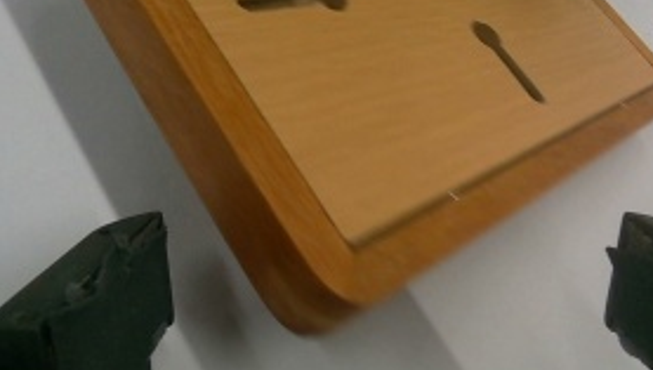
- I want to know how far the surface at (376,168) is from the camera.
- Depth: 9.5 centimetres.
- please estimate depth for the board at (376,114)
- Approximately 10.2 centimetres.
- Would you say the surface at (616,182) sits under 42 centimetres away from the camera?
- Yes.
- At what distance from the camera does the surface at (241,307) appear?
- Roughly 11.4 centimetres from the viewpoint.
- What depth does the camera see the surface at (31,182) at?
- About 11.3 centimetres.
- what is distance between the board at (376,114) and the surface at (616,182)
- Roughly 11.7 centimetres.
